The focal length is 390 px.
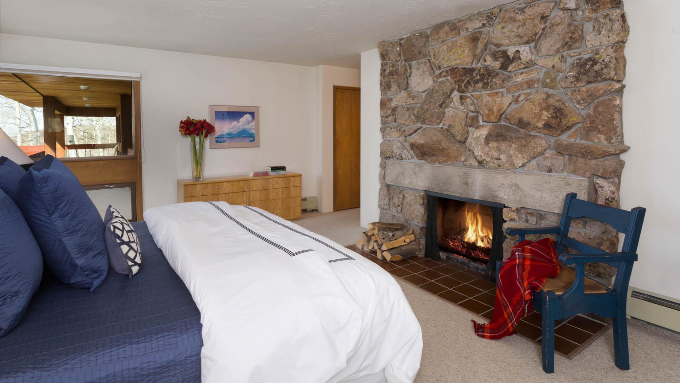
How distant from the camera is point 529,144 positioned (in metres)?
3.13

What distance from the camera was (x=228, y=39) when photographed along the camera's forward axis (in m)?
4.44

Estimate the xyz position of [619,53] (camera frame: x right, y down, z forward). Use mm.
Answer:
(1847, -913, 2590)

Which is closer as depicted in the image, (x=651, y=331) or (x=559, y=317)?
(x=559, y=317)

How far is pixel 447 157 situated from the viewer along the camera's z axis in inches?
152

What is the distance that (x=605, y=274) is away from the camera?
2.73 m

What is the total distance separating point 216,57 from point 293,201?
2257 mm

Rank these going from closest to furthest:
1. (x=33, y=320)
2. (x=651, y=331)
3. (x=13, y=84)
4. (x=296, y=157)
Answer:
(x=33, y=320) → (x=651, y=331) → (x=13, y=84) → (x=296, y=157)

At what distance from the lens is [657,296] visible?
8.44ft

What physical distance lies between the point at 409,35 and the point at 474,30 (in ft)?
2.84

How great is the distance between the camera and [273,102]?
5.89 m

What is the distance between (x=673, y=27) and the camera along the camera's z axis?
240cm

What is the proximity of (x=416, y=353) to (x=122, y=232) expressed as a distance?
147cm

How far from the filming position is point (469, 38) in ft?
11.6

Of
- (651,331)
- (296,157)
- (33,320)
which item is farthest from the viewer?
(296,157)

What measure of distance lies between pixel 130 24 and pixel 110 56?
42.6 inches

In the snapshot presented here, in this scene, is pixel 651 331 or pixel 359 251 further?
pixel 359 251

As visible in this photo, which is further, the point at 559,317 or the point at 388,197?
the point at 388,197

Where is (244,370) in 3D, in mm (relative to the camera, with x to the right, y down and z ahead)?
(-315, 591, 1298)

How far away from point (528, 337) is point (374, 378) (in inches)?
51.4

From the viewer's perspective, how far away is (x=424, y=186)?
13.5 ft

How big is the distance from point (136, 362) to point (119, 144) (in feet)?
13.9

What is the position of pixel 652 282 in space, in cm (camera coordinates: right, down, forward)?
(207, 60, 260)
